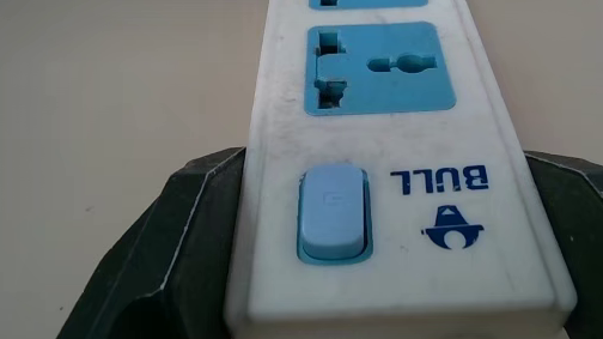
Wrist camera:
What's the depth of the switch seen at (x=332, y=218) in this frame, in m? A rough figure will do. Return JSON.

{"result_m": 0.08}

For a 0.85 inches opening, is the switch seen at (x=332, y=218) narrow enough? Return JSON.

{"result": true}

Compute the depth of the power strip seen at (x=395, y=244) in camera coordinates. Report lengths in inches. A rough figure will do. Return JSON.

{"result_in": 3}

